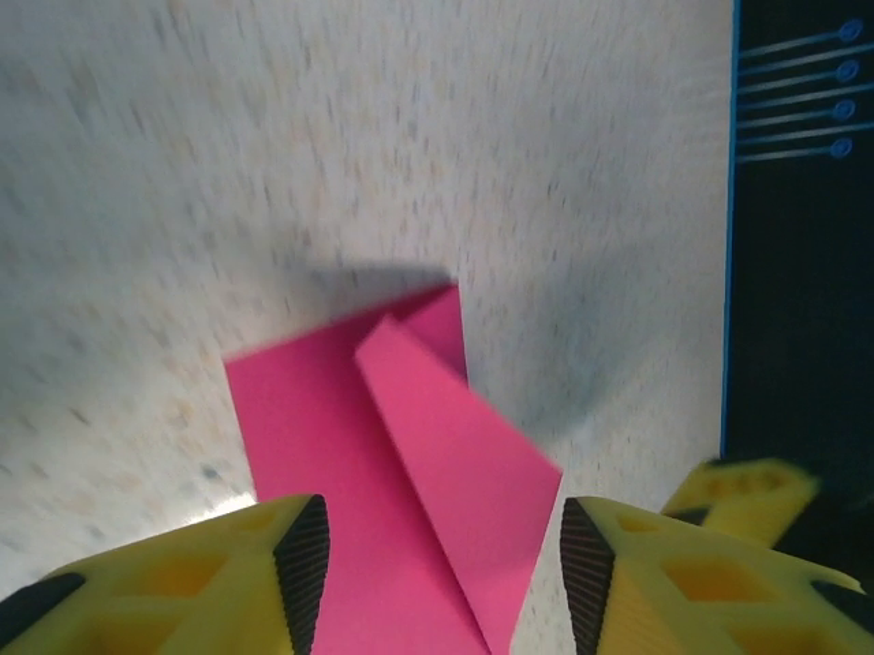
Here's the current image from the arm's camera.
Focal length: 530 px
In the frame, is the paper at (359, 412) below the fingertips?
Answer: no
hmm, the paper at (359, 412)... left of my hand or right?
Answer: left
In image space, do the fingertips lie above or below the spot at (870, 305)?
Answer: below
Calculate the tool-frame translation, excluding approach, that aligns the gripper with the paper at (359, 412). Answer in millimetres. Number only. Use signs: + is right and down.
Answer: -27, 29
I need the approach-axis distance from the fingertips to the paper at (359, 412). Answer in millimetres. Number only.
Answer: 72
